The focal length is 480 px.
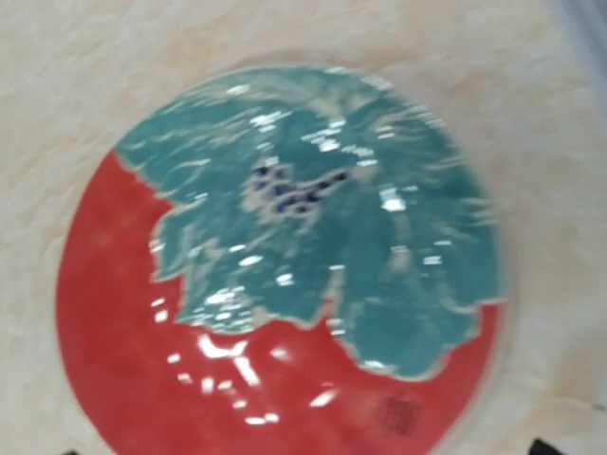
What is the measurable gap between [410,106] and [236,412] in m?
0.163

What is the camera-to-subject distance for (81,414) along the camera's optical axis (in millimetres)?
237

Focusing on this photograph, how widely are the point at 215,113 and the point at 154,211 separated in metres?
0.060

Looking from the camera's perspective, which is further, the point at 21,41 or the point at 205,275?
the point at 21,41

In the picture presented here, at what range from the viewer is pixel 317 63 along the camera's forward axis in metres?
0.264

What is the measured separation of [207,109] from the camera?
244 mm

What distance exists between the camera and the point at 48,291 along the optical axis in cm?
26.0

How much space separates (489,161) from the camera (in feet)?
0.761

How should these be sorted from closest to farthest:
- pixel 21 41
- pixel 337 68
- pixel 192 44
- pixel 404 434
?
pixel 404 434
pixel 337 68
pixel 192 44
pixel 21 41

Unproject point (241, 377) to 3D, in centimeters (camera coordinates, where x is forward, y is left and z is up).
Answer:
(21.7, 2.6, -6.9)

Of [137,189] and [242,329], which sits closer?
[242,329]

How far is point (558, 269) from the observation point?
213 mm

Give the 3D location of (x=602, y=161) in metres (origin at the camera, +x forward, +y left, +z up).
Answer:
(0.221, -0.155, 0.034)

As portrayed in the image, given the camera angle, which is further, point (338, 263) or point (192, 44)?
point (192, 44)

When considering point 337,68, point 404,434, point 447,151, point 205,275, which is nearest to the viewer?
point 404,434

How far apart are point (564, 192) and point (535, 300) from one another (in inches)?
2.21

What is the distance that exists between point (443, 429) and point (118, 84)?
0.265 meters

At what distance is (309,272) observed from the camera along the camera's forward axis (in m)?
0.224

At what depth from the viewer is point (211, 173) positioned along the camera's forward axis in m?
0.244

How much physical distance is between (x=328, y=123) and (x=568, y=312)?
147mm

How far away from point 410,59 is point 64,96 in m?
0.220

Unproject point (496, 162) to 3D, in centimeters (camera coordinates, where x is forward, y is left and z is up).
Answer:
(23.1, -9.9, 3.3)

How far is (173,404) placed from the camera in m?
0.216
